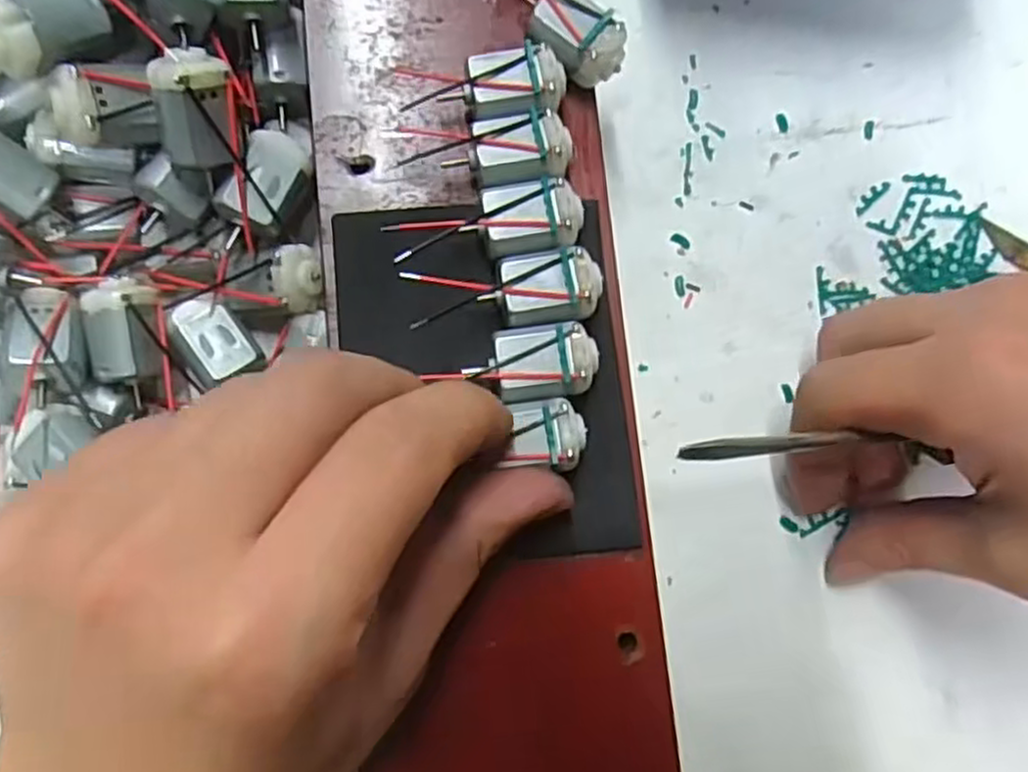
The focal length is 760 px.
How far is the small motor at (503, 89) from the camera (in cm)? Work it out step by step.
Opposite edges: (443, 95), (566, 80)
Actual size ≈ 3.6 cm
Size in the image = sqrt((566 - 443)^2 + (95 - 80)^2) = 124 px
Depth = focal length * actual size / size in the image = 760 * 3.6 / 124 = 22.1 cm
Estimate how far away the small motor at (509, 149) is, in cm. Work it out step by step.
Opposite edges: (441, 164), (573, 143)
Actual size ≈ 3.7 cm
Size in the image = sqrt((573 - 441)^2 + (164 - 143)^2) = 134 px
Depth = focal length * actual size / size in the image = 760 * 3.7 / 134 = 21.0 cm
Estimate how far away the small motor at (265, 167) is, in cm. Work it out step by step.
Opposite edges: (289, 133), (238, 223)
Actual size ≈ 2.8 cm
Size in the image = sqrt((289 - 238)^2 + (223 - 133)^2) = 103 px
Depth = focal length * actual size / size in the image = 760 * 2.8 / 103 = 20.7 cm
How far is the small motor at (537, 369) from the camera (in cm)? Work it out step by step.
Opposite edges: (462, 371), (600, 356)
Actual size ≈ 3.7 cm
Size in the image = sqrt((600 - 462)^2 + (371 - 356)^2) = 139 px
Depth = focal length * actual size / size in the image = 760 * 3.7 / 139 = 20.2 cm
